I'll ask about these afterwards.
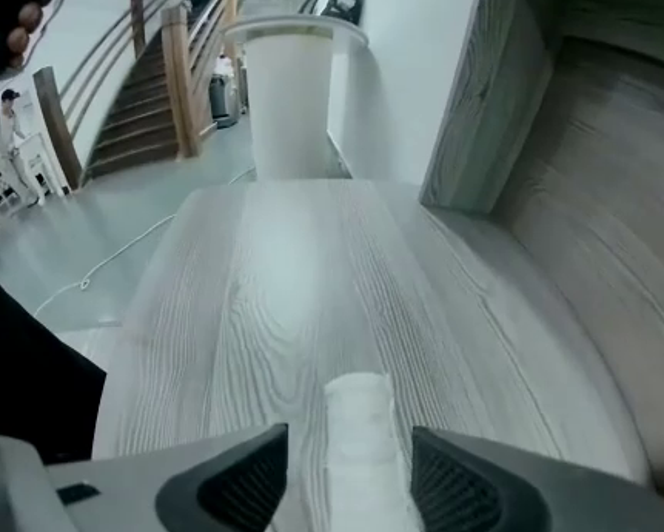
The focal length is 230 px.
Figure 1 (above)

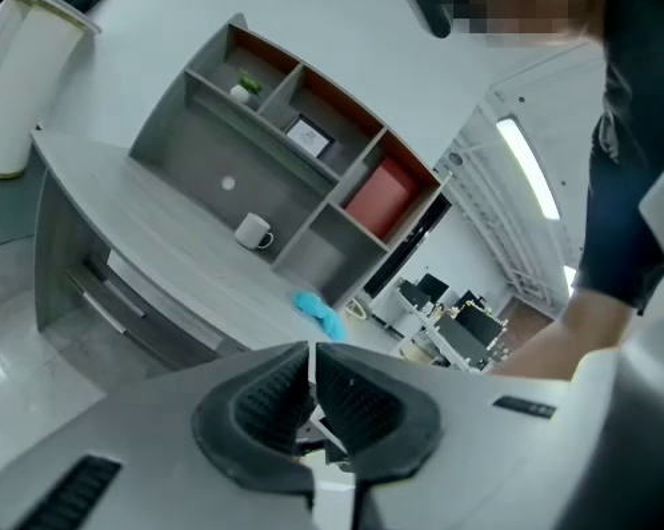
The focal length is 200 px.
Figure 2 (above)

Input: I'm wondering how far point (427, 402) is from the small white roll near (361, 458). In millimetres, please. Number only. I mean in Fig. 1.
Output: 59
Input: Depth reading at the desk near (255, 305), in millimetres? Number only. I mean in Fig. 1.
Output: 185
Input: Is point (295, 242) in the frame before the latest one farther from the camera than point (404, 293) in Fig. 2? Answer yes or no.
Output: no
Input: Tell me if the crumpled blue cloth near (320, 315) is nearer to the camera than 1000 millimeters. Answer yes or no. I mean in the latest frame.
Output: yes
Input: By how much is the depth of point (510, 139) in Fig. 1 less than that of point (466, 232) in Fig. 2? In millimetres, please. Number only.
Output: 3484
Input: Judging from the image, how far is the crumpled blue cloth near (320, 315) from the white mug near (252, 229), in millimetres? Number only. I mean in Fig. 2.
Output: 326
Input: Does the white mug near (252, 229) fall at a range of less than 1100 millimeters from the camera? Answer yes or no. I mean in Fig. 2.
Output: yes
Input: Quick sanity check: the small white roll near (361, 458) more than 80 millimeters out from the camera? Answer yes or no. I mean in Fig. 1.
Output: yes
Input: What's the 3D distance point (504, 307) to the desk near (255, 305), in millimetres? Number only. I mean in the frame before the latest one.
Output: 239
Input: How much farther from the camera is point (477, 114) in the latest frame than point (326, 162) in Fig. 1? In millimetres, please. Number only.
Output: 584
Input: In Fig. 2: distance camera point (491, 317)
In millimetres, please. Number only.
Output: 1962
